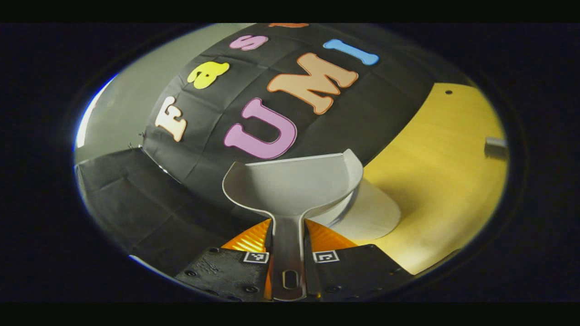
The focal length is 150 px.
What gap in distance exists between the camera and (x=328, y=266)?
5.5cm

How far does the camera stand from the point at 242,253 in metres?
0.065

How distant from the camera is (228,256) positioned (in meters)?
0.060

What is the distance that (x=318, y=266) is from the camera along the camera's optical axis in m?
0.056

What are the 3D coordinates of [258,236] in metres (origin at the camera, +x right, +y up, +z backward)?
(-0.023, -0.061, -0.092)

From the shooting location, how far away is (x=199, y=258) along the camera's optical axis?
0.052 meters

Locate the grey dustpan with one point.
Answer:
[292, 183]

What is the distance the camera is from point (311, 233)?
3.86 inches

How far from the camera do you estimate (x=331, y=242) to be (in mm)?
84

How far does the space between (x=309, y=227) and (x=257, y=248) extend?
4.7 cm

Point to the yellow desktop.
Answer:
(436, 154)

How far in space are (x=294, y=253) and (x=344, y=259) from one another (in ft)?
0.137

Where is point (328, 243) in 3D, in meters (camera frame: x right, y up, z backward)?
(0.027, -0.063, -0.083)

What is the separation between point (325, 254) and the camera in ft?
0.216

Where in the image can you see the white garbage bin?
[374, 212]
